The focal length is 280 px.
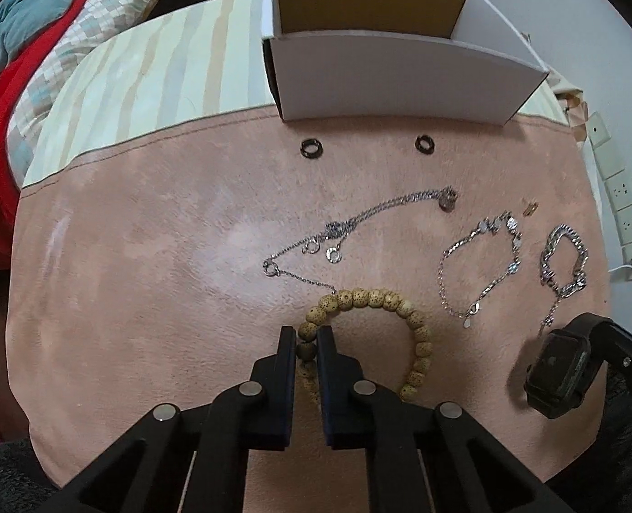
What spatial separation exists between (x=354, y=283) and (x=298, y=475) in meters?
0.122

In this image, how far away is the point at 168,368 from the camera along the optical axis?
0.142 metres

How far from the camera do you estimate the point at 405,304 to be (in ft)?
0.476

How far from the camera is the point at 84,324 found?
0.145 metres

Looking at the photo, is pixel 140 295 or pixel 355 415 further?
pixel 140 295

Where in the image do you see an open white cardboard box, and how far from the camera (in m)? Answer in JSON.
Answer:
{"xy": [393, 80], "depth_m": 0.143}

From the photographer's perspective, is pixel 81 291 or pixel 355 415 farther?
pixel 81 291

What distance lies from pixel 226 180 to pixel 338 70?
96 mm

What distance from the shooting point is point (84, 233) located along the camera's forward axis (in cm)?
15.8

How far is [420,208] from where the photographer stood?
16.1 cm

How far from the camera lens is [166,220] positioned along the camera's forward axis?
16.0 cm

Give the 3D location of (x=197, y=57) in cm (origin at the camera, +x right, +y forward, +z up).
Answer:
(-10.5, 19.0, 18.3)

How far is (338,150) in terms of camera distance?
16.9 centimetres

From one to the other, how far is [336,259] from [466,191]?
0.101m

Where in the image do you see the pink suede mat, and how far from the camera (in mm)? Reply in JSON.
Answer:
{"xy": [143, 271], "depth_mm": 153}

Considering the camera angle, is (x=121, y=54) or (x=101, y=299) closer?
(x=101, y=299)

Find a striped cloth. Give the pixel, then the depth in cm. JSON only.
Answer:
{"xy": [143, 71], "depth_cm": 18.9}

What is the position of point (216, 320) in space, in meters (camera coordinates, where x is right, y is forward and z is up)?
(-0.056, 0.148, -0.036)

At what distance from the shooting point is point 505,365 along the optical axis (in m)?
0.142

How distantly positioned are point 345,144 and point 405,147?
0.132 feet

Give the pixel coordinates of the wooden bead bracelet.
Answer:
(375, 300)
